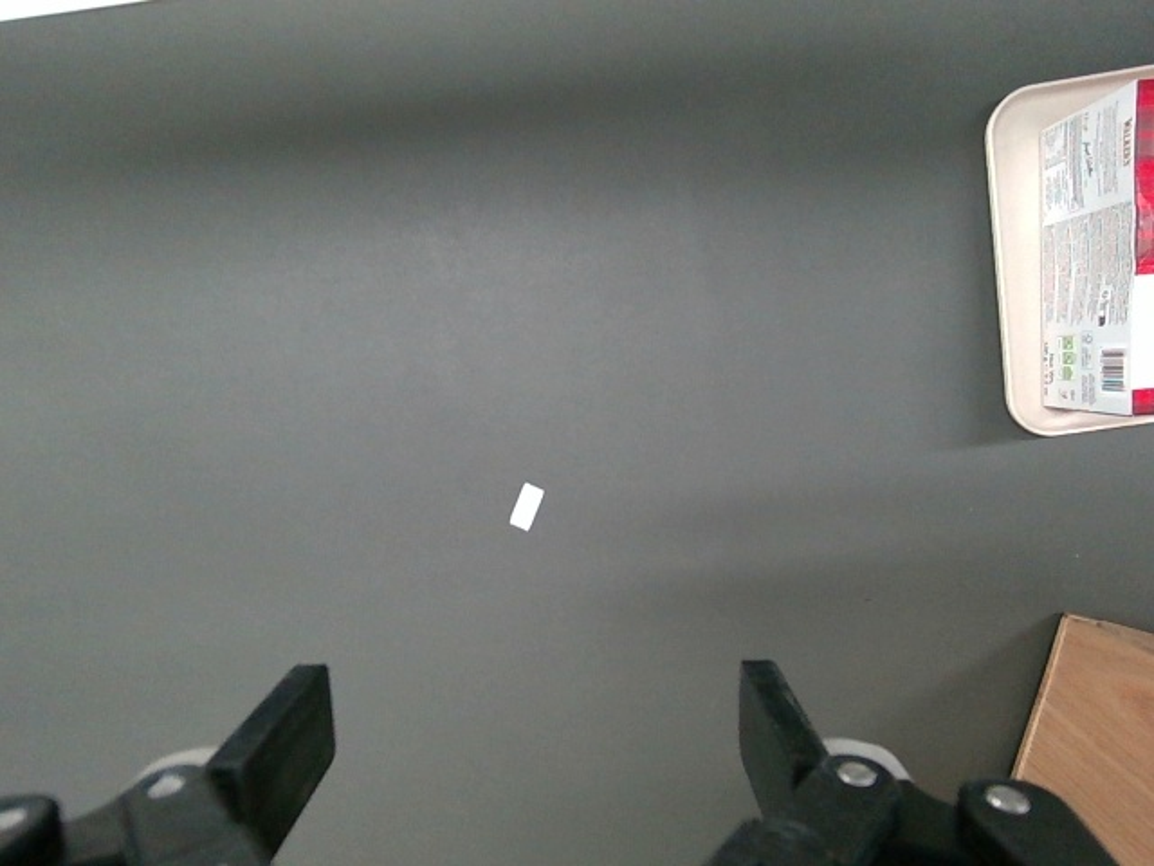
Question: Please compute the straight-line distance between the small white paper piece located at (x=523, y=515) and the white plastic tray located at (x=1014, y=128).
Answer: 47.7 cm

